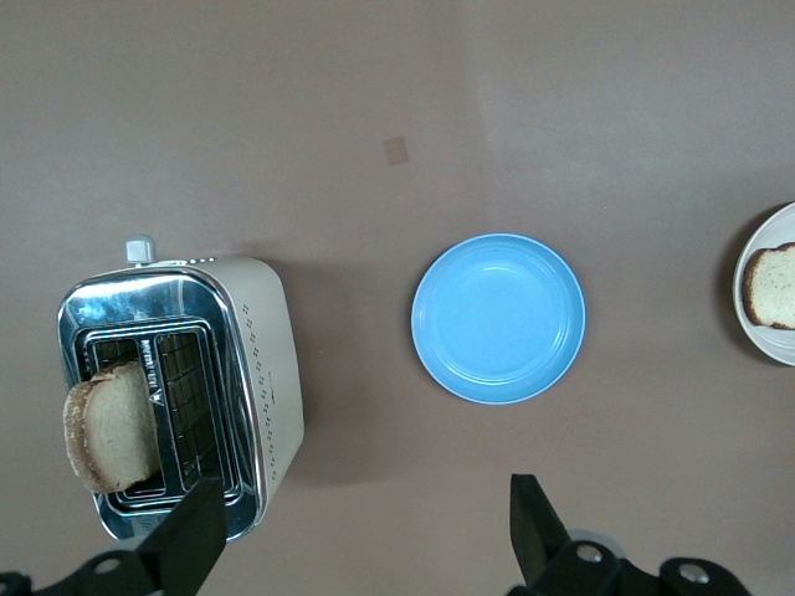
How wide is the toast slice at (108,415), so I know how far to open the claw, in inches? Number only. 2.8
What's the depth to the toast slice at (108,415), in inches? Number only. 15.0
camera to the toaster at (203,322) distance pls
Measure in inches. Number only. 15.4
